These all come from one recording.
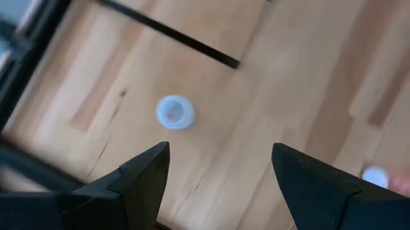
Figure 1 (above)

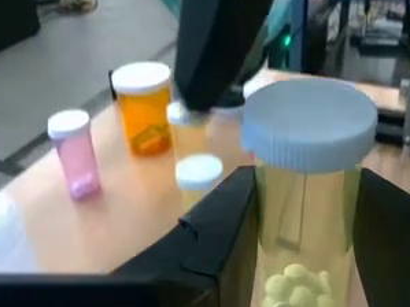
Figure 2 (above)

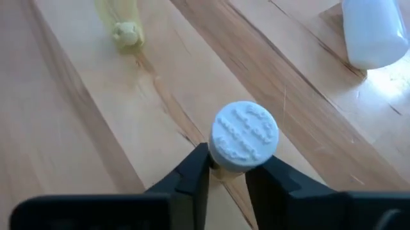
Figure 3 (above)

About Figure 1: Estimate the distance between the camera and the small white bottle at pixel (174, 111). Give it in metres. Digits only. 0.253
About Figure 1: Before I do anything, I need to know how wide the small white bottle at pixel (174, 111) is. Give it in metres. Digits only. 0.047
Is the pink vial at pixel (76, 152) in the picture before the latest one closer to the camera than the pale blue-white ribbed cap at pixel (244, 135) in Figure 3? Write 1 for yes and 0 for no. 0
